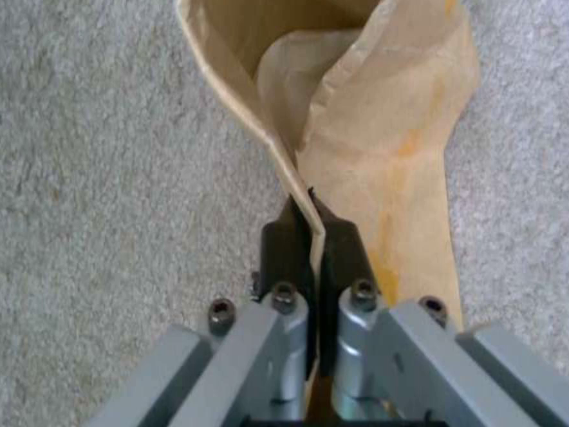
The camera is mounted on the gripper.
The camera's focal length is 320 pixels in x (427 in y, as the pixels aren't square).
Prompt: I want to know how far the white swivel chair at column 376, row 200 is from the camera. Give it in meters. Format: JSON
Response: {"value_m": null}

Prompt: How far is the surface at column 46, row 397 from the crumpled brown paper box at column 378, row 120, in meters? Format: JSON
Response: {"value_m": 0.183}

